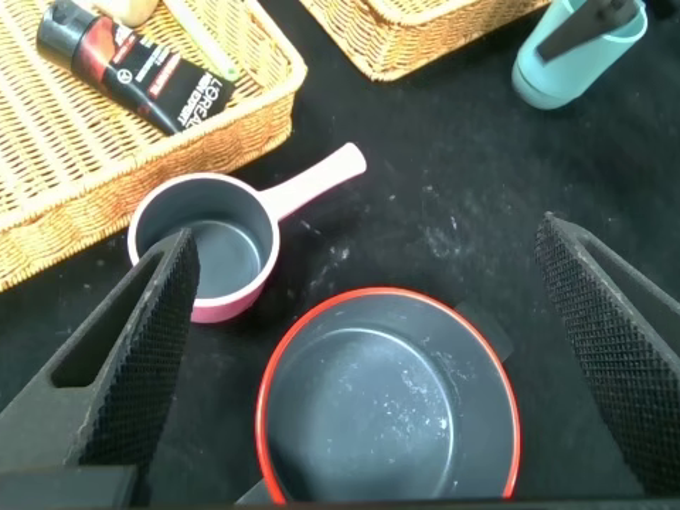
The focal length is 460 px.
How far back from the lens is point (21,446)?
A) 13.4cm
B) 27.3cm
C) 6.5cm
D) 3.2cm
C)
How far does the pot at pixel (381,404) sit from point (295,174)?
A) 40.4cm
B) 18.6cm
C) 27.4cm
B)
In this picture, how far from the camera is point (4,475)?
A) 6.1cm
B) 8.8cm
A)
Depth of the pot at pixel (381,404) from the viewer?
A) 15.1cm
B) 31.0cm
B)
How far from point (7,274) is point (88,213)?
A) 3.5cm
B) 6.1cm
B)
